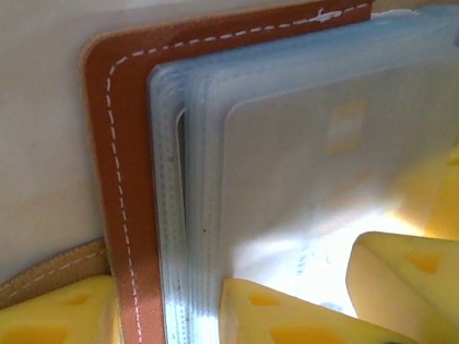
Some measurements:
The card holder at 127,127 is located 4.4 cm from the end effector's fingertips.
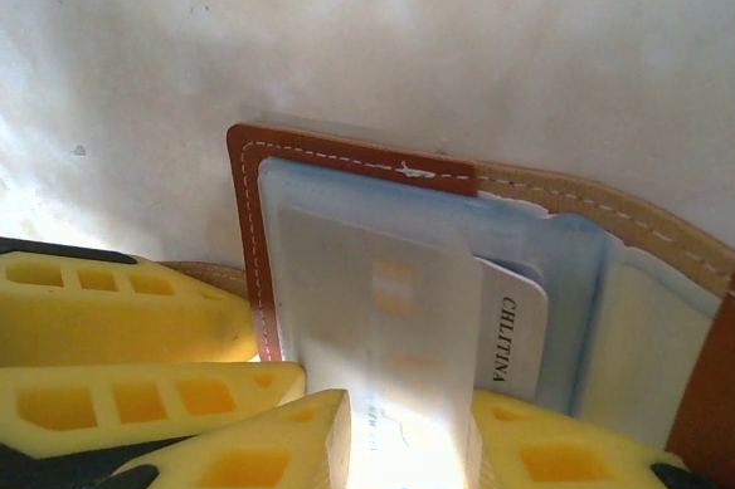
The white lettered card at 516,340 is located 2.6 cm from the end effector's fingertips.
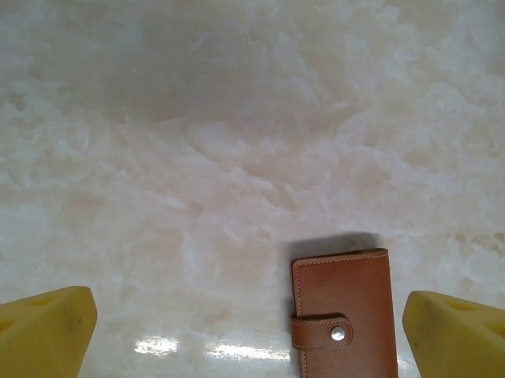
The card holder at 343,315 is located 15.2 cm from the end effector's fingertips.
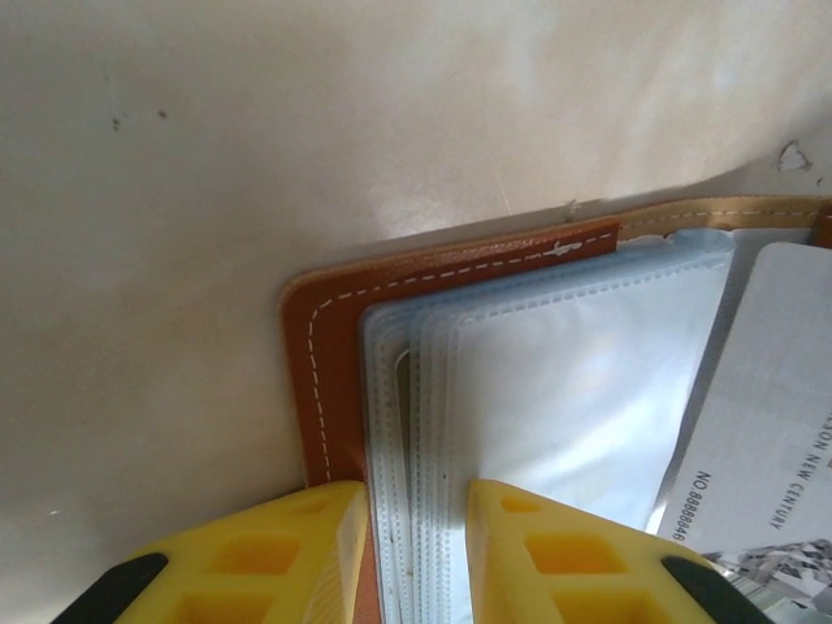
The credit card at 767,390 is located 7.7 cm from the end effector's fingertips.
